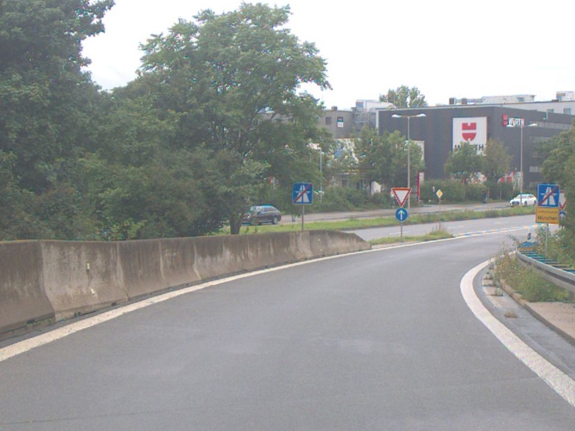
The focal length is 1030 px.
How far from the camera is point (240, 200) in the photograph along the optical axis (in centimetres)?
3411

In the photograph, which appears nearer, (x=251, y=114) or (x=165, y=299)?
(x=165, y=299)

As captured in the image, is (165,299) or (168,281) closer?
(165,299)

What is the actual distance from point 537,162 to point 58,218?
26367mm

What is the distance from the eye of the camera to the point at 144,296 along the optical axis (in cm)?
1863

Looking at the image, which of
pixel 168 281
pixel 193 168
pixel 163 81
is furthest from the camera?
pixel 163 81

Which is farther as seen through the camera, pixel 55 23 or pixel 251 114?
pixel 251 114

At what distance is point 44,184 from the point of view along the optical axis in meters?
18.4

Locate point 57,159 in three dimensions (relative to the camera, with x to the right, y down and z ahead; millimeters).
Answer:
(-4078, -941, 18368)

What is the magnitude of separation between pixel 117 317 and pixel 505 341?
546 cm

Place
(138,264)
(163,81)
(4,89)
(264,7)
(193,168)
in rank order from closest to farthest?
1. (4,89)
2. (138,264)
3. (193,168)
4. (163,81)
5. (264,7)

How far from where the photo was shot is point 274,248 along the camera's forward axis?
32990 millimetres

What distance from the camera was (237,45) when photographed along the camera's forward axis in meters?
38.5

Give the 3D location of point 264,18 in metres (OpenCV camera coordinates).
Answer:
(-0.90, -7.20, 39.59)

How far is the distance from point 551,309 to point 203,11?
27.0 metres

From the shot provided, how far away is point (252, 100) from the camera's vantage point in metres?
44.7

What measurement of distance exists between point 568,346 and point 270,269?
16.5 meters

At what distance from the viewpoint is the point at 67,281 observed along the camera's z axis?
1503cm

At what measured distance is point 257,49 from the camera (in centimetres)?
3989

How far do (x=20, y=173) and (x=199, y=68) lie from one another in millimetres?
25516

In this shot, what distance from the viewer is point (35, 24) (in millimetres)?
18166

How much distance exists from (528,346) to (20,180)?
864 centimetres

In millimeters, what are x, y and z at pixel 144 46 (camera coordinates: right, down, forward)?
(-5684, -6433, 41117)
